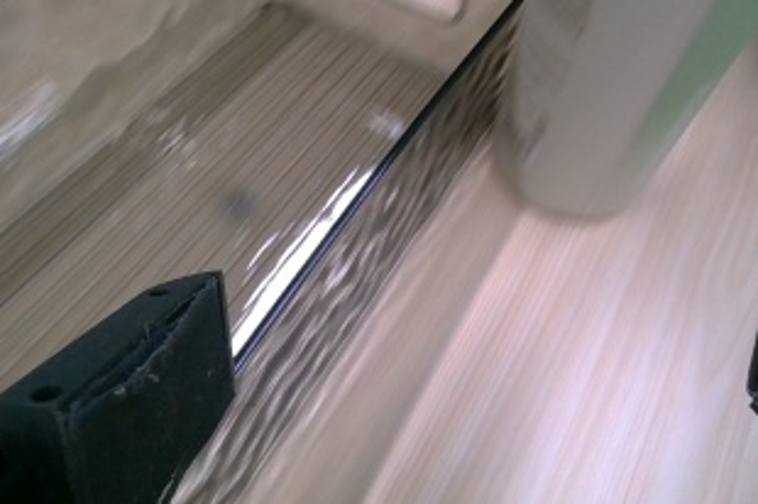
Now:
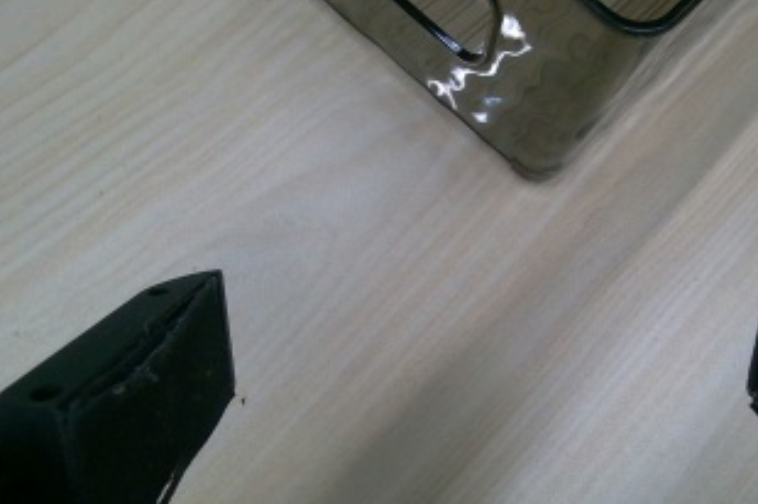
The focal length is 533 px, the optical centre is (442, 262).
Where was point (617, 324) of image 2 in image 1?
out of view
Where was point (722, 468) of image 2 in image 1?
out of view
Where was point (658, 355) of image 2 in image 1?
out of view
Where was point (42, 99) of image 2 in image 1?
out of view
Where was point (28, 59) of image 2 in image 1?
out of view
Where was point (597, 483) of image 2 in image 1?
out of view
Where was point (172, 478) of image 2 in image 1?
on the gripper
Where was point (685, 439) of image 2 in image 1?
out of view
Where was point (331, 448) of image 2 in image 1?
out of view
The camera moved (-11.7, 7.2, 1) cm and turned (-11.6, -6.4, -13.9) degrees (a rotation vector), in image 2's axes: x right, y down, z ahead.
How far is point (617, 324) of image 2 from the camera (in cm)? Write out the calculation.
In image 1: out of view, so can't triangulate
Depth ≈ 16.9 cm
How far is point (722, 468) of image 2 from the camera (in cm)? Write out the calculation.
In image 1: out of view, so can't triangulate
Depth ≈ 16.0 cm
